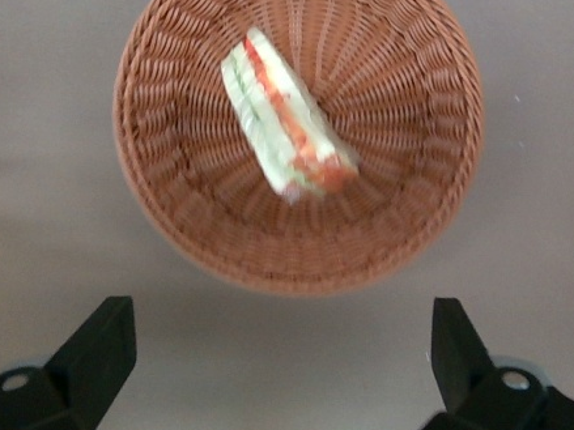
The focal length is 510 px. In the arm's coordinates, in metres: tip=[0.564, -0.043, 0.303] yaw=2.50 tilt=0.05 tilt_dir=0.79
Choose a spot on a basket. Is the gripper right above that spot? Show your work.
Basket: at (179, 201)
Spot straight below the gripper: (307, 165)
Offset right in the image ≈ -0.115 m
Offset up in the image ≈ -0.057 m
Image right, in the arm's axes = (cos(yaw), sin(yaw)) = (cos(2.50), sin(2.50)) = (-0.801, 0.598)
Image up, in the arm's axes = (-sin(yaw), cos(yaw)) = (-0.598, -0.801)
Move = offset right × image right + offset up × image up = -0.115 × (-0.801, 0.598) + (-0.057) × (-0.598, -0.801) = (0.126, -0.023) m
New position = tip + move = (0.564, -0.043) + (0.126, -0.023) = (0.690, -0.066) m
Length of the move = √(0.126² + (-0.023)²) = 0.128 m
Lined up (within 0.02 m)? 0.128 ≥ 0.02, so no
